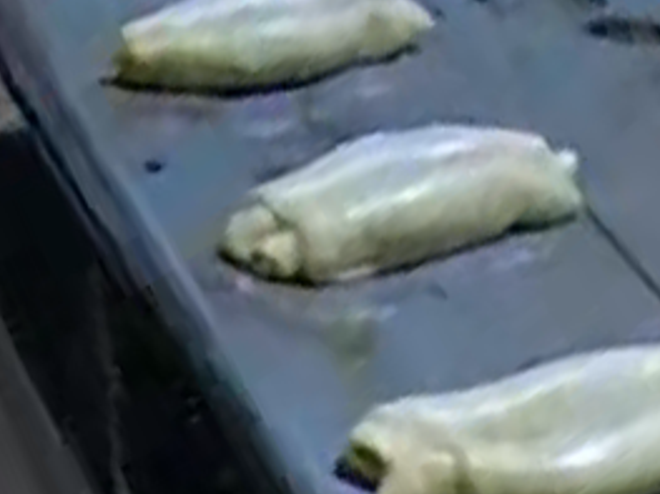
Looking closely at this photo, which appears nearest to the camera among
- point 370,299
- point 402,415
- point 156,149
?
point 402,415

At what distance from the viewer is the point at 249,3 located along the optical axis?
0.574m

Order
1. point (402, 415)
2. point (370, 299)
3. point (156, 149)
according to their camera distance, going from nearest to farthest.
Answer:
point (402, 415) < point (370, 299) < point (156, 149)

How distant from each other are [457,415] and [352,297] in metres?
0.069

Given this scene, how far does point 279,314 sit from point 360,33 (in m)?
0.131

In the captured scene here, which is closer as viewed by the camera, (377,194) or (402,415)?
(402,415)

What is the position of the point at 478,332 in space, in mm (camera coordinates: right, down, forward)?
(41, 24, 490)

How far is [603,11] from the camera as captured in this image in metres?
0.623

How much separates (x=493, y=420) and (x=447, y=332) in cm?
6.1

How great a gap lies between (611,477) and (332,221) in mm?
110

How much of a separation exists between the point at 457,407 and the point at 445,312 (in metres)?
0.062

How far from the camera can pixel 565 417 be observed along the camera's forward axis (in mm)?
434

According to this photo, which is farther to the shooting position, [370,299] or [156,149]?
[156,149]

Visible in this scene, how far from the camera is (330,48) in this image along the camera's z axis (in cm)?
57.6

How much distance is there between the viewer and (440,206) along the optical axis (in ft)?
1.649

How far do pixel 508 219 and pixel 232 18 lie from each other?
4.74 inches

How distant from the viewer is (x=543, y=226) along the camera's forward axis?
0.512 meters

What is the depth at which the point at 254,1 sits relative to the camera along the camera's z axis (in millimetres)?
574

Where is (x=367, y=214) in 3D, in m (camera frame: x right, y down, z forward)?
(0.010, -0.009, 0.492)

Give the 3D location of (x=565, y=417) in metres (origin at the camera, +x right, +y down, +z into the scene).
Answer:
(0.058, 0.042, 0.434)

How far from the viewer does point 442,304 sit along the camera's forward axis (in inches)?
19.36

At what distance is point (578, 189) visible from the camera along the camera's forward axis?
1.719ft
